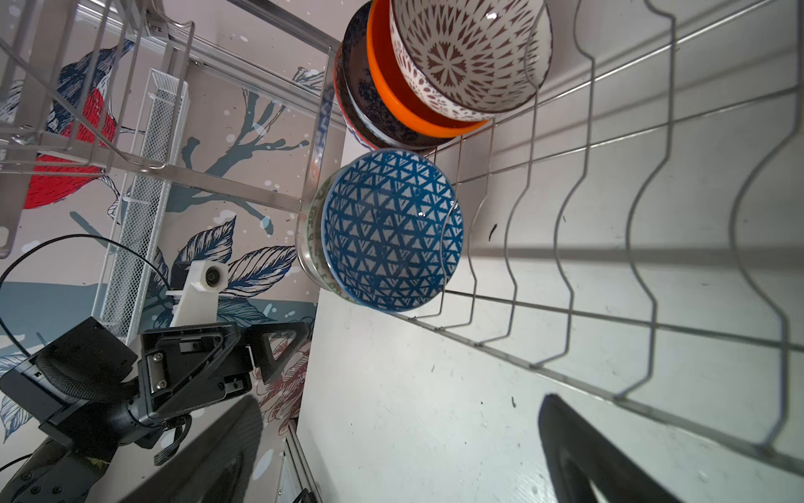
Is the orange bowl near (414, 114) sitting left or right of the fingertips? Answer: That's right.
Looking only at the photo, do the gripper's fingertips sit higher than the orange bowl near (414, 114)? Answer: No.
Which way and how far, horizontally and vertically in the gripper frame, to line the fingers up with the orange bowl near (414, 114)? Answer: The gripper should go 0.5 inches right and 3.0 inches up.
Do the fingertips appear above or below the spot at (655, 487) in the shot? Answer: The fingertips appear above the spot at (655, 487) in the shot.
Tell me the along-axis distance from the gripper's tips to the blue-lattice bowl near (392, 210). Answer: 7.1 inches ahead.
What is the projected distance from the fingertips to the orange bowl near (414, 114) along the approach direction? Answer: Close to 5.8 inches.
